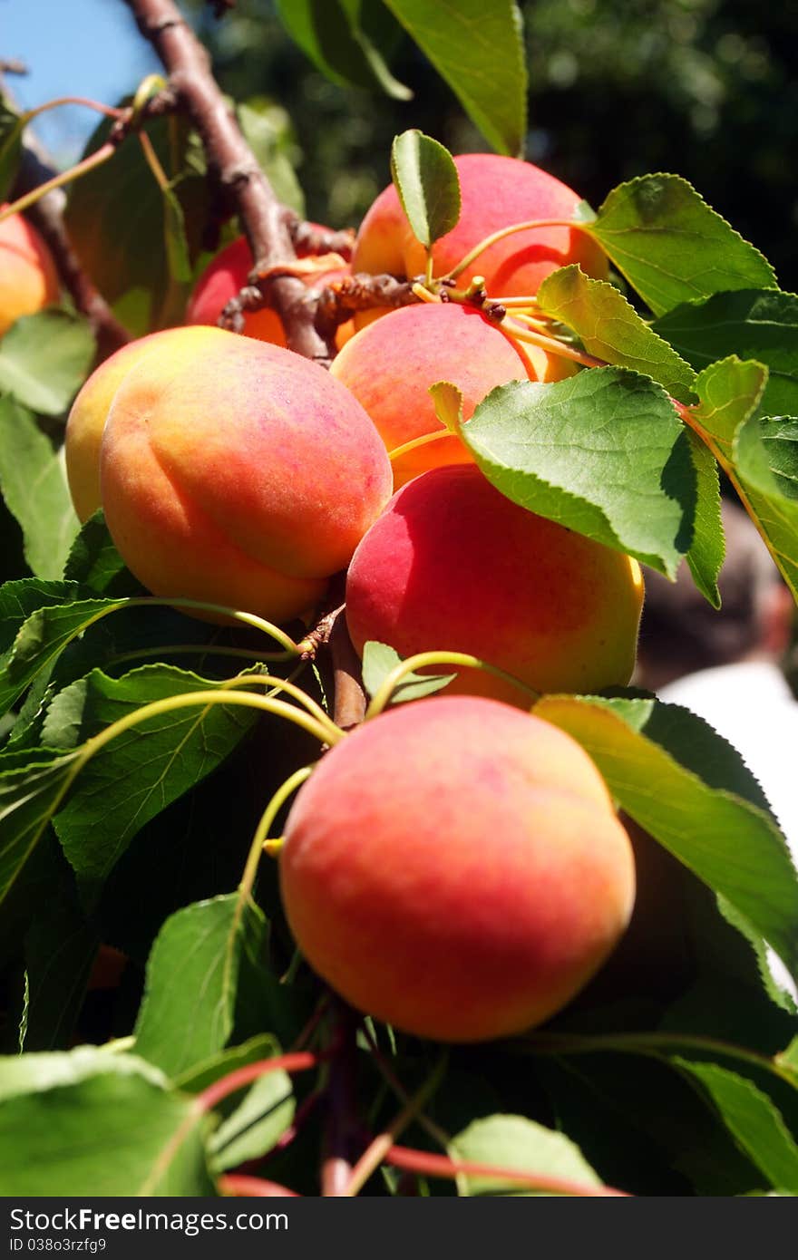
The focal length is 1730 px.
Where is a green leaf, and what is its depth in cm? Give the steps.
Position in the image: (607, 466)
Edge pixels: (483, 401), (692, 512)
Size in pixels = √((692 − 483)² + (512 − 401)²) = 237 px
True size ≈ 3.9 cm
Distance from the camera = focal length × true size / size in pixels = 1730 × 3.9 / 237 = 28.5 cm
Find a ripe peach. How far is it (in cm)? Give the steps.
Position in the image: (456, 868)
Edge pixels: (285, 830), (630, 908)
Size in pixels = √((630 − 285)² + (908 − 830)²) = 354 px
True size ≈ 4.9 cm
Distance from the camera = focal length × true size / size in pixels = 1730 × 4.9 / 354 = 23.9 cm
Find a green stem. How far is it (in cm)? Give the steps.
Position in the image: (438, 661)
Edge pixels: (382, 682), (539, 692)
Size in pixels = √((539 − 382)² + (692 − 682)²) = 157 px
True size ≈ 2.5 cm
Distance from the camera = focal length × true size / size in pixels = 1730 × 2.5 / 157 = 27.5 cm
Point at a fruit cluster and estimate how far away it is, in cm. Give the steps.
Position in the image: (429, 558)
Edge pixels: (309, 275), (510, 1031)
Size in pixels = √((510 − 309)² + (1031 − 275)²) = 782 px
True size ≈ 13.5 cm
Distance from the camera = focal length × true size / size in pixels = 1730 × 13.5 / 782 = 29.9 cm
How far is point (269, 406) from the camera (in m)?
0.304
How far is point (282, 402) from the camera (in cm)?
30.5
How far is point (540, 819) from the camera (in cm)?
23.8
